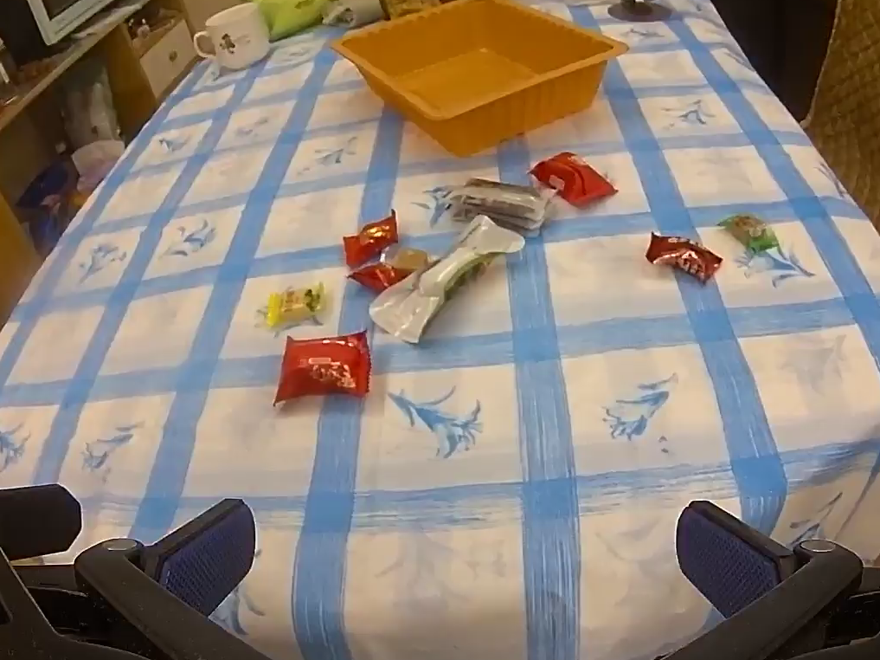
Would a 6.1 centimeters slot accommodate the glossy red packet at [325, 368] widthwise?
yes
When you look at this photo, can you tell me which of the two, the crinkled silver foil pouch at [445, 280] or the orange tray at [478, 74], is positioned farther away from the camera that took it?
I'd go with the orange tray.
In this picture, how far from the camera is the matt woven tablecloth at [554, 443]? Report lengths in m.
Close to 0.360 meters.
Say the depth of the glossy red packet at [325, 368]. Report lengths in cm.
39.1 centimeters.
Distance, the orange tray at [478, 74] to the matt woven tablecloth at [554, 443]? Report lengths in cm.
Just about 50.5 centimeters.
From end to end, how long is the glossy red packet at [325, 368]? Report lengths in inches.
around 2.3 inches
